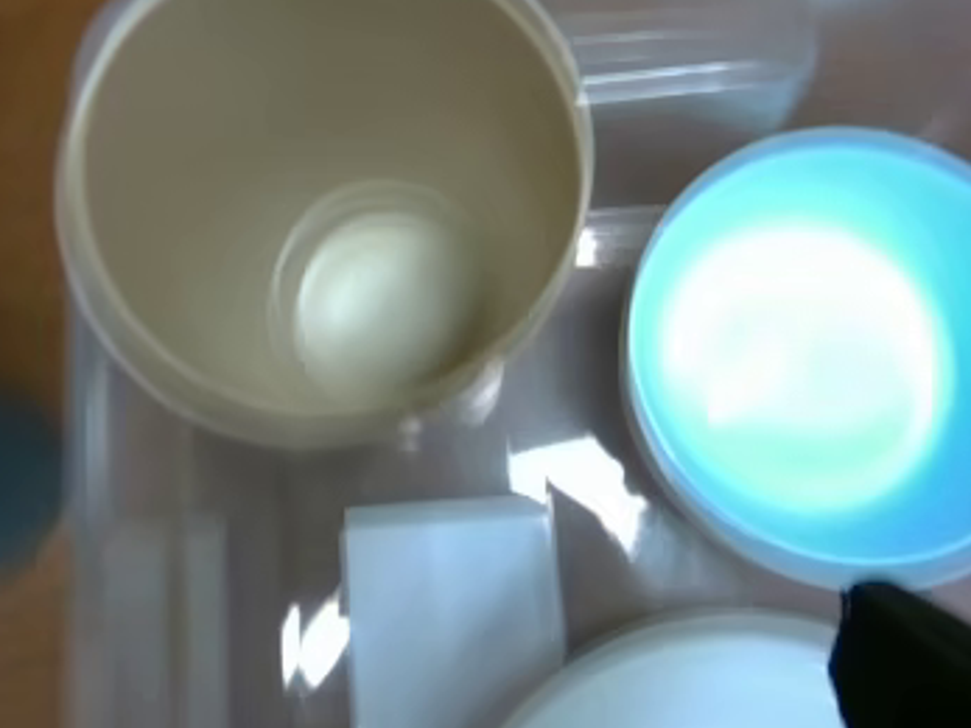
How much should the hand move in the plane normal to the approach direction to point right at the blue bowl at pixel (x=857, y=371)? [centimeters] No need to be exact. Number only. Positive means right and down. +14, +7
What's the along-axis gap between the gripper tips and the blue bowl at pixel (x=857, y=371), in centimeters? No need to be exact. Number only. 16
